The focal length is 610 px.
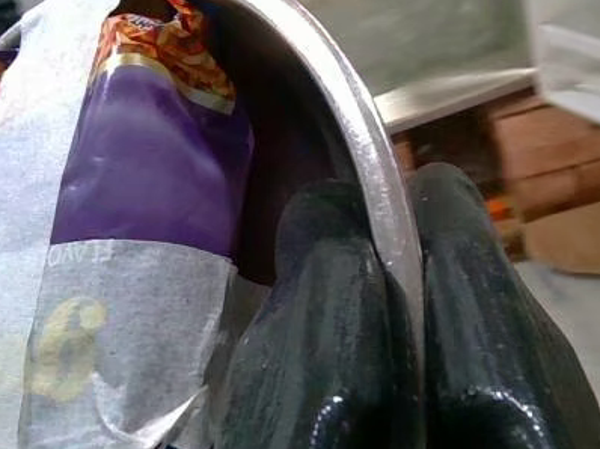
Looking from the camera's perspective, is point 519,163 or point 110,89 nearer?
point 110,89

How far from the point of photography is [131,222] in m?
0.097

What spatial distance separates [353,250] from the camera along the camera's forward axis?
0.075 m

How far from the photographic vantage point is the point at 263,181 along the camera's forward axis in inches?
4.75

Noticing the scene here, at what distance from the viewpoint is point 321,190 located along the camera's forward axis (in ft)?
0.317

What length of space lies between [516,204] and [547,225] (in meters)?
0.067

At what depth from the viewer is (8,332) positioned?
0.322 ft

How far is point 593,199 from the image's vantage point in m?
0.991

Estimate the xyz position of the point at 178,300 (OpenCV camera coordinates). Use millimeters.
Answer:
(-19, 11, 96)

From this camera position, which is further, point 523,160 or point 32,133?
point 523,160

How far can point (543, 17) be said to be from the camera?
2.543 feet

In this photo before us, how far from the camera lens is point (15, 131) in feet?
0.364

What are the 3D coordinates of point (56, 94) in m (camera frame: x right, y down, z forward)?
(-0.044, -0.024, 0.109)

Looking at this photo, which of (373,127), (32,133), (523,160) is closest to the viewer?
(373,127)

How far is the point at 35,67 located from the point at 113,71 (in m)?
0.023

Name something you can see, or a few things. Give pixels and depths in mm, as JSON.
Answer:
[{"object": "purple snack packet", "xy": [109, 208], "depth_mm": 96}]
